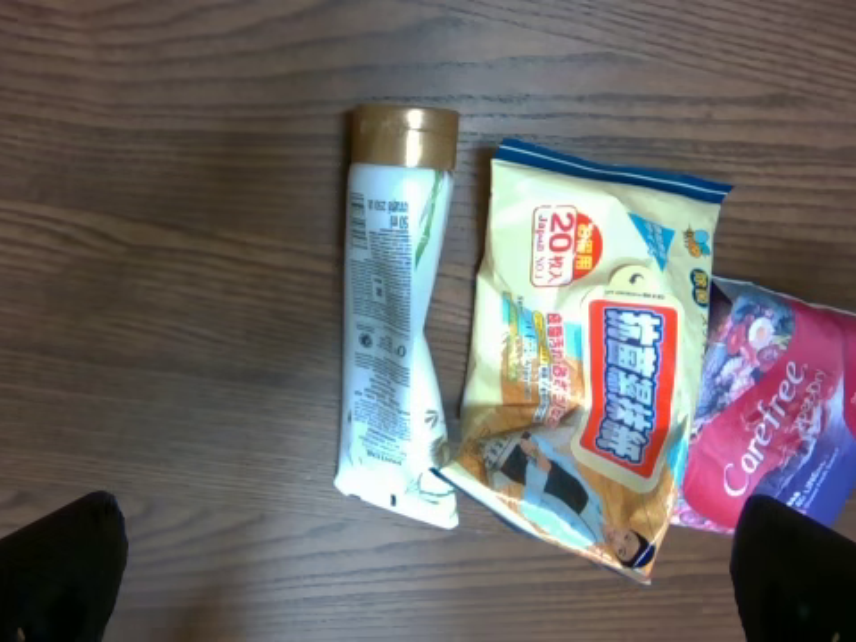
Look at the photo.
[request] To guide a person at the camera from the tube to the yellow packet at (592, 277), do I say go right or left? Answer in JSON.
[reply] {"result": "right"}
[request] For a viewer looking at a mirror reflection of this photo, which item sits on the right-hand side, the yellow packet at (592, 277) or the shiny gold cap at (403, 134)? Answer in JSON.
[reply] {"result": "the shiny gold cap"}
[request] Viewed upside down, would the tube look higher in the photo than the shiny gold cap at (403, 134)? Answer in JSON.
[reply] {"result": "yes"}
